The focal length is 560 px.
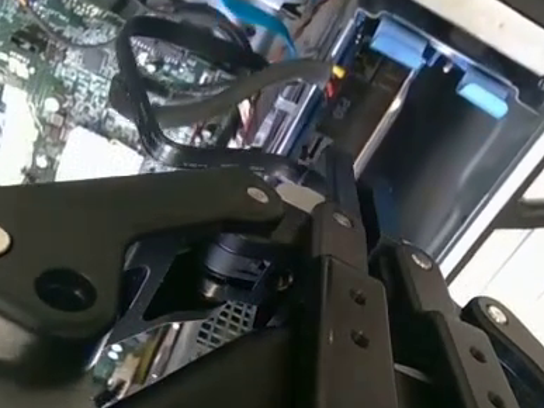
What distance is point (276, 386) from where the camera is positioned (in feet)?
0.27

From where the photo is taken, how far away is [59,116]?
13.45 inches

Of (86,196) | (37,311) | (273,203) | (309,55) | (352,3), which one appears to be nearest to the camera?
(37,311)

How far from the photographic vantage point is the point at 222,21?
0.31 metres

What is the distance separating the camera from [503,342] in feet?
0.35

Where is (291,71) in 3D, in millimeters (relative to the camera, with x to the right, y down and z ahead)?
(6, -41, 173)

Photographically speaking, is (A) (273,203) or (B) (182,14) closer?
(A) (273,203)

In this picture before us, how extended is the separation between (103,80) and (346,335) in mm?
284

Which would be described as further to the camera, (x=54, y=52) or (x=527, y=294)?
(x=527, y=294)

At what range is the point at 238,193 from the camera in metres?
0.11

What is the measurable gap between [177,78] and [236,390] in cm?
26.9

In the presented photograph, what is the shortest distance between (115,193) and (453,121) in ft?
0.58

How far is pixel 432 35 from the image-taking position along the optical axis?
164 mm

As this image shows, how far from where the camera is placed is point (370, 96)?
181 millimetres

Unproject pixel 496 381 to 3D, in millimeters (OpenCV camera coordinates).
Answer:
(37, 29, 88)

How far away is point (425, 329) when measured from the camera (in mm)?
102

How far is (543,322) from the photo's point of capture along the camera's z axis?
0.40m

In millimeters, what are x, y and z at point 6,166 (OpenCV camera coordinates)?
(-167, -23, 369)

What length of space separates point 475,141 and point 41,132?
0.26 m

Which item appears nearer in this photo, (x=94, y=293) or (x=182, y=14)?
(x=94, y=293)

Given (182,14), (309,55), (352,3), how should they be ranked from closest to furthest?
1. (352,3)
2. (309,55)
3. (182,14)

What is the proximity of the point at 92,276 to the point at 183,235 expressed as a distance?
0.080 ft
